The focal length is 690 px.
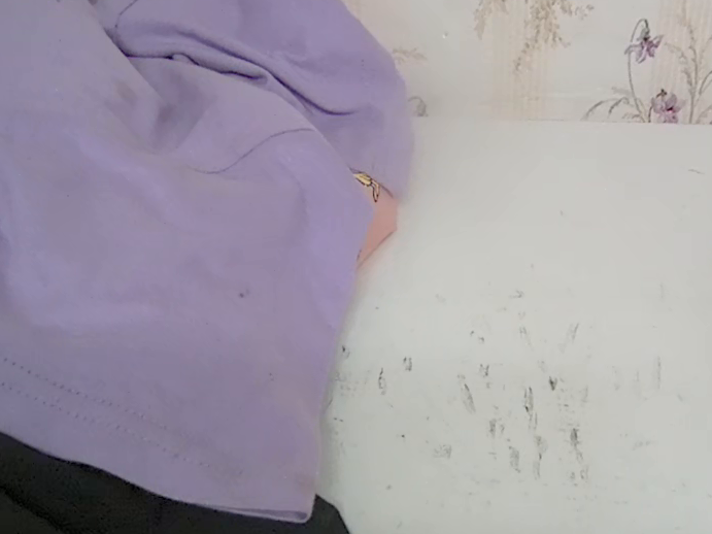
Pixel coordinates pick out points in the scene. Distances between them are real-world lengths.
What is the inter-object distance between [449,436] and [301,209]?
0.379 ft

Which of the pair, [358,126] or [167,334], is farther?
[358,126]

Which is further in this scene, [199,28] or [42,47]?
[199,28]

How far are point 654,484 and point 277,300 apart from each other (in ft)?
0.53

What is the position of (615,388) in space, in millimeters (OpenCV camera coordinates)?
(112, 48, 281)

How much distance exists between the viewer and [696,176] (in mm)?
396

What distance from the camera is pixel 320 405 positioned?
0.27 metres

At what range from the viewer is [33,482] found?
216 mm

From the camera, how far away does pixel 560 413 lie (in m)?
0.28

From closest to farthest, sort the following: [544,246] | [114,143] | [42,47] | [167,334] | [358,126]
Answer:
[167,334]
[114,143]
[42,47]
[544,246]
[358,126]

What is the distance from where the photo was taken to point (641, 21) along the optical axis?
1.471 ft

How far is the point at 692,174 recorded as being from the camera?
39.6 cm

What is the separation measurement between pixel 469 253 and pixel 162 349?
0.17 metres

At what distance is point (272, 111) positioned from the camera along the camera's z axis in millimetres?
351

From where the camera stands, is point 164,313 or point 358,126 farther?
point 358,126

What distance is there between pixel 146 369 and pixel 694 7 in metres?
0.40

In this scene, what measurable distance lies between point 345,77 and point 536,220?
132mm

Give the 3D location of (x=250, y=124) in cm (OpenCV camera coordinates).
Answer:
(-4.6, -6.2, 34.5)

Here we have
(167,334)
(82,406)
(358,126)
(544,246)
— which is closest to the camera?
(82,406)

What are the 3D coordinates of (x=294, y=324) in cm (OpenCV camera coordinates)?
(-2.3, 2.2, 28.7)

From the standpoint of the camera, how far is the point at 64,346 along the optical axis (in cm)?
23.8

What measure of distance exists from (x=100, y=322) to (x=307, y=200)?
0.359 feet

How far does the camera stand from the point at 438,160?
436 mm
